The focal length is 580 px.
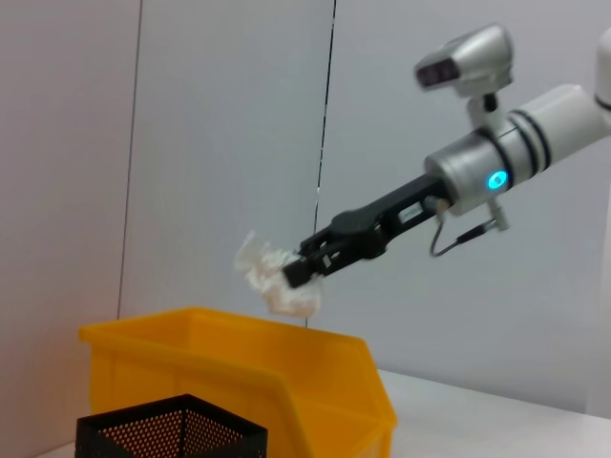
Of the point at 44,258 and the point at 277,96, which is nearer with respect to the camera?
the point at 44,258

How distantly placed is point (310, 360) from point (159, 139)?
0.27m

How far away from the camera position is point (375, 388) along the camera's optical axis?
48.3 cm

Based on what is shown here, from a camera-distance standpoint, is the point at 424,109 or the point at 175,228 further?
the point at 424,109

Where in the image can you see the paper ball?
(269,281)

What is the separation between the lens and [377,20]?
0.87 metres

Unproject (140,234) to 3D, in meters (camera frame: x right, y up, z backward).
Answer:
(-0.157, -0.003, -0.580)

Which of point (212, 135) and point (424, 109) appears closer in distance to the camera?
point (212, 135)

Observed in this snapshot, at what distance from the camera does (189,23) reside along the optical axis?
61.6cm

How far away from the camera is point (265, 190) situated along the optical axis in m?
0.78

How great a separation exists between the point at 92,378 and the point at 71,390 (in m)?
0.08

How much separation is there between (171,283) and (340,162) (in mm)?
375

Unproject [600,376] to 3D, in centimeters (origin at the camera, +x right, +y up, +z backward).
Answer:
(39.9, -19.2, -77.8)

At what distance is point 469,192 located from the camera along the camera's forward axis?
19.48 inches

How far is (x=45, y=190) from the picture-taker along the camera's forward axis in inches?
18.83

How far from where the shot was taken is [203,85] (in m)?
0.64

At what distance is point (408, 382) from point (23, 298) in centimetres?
53.0

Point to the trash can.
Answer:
(240, 366)

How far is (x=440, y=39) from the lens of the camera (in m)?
0.83
